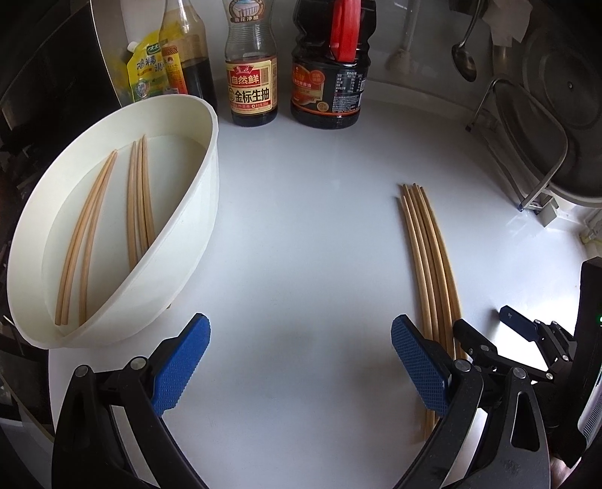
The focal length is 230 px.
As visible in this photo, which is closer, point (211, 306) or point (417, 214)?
point (211, 306)

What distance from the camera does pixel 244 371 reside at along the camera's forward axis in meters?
0.149

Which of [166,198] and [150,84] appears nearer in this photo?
[166,198]

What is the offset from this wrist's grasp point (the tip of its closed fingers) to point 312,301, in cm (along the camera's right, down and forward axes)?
(0.9, 0.4, 4.6)

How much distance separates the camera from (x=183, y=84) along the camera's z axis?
0.718ft

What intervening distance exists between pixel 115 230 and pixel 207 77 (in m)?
0.238

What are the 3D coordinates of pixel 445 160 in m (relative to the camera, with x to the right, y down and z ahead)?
(0.214, -0.136, 0.275)

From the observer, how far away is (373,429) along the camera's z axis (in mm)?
130

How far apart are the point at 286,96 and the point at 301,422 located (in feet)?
1.434

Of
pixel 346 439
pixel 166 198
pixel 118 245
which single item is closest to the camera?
pixel 346 439

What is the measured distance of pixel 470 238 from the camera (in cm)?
21.3

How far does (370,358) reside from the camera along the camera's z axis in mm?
157

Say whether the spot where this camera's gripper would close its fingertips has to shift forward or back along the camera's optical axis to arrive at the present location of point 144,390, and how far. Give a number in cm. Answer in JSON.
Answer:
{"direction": "back", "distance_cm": 7.7}

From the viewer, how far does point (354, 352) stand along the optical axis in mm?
159

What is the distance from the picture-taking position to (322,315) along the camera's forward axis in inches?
6.76

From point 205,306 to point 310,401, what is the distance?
0.358ft

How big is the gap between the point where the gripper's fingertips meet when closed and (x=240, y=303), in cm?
6.3

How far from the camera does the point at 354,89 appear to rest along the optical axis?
0.231 m

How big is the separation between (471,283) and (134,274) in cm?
27.5

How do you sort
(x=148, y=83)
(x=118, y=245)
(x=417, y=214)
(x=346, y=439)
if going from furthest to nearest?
(x=148, y=83) → (x=417, y=214) → (x=118, y=245) → (x=346, y=439)

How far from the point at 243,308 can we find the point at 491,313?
0.798 feet

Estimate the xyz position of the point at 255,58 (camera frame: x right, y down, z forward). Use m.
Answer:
(-0.052, -0.219, 0.191)

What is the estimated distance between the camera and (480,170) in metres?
0.278

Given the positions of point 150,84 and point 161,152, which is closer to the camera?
point 161,152

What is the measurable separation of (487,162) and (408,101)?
7.47 inches

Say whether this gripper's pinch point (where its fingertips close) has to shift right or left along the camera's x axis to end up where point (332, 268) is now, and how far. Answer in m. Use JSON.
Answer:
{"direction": "right", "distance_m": 0.026}

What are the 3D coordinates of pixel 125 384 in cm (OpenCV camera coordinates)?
(-6.0, 4.5, 5.1)
